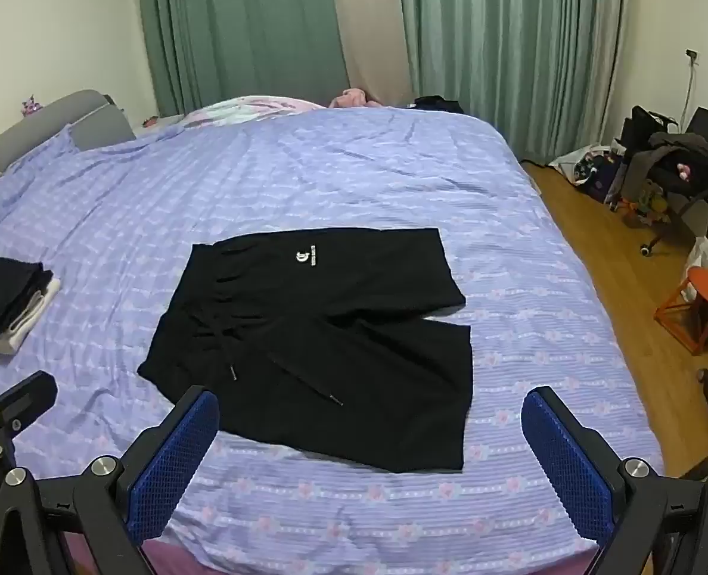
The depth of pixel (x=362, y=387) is 52 centimeters.
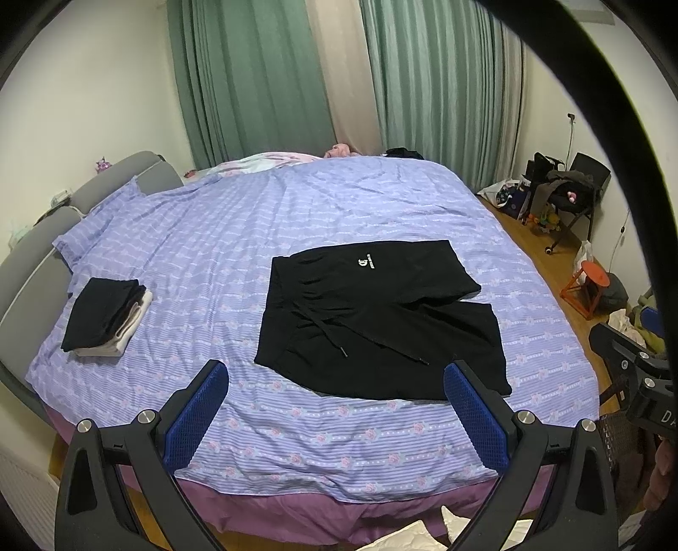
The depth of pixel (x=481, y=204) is 103 centimeters.
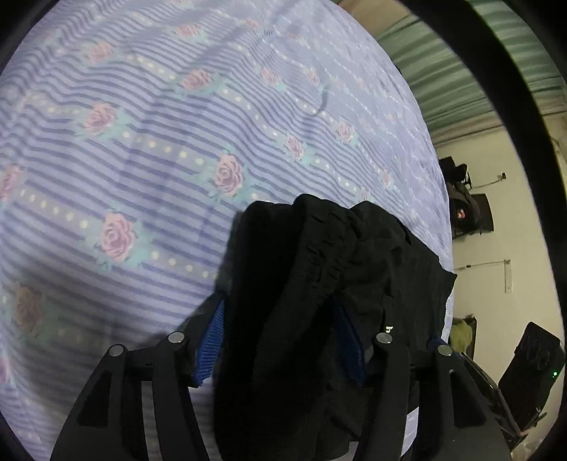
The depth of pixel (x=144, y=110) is 8 centimeters.
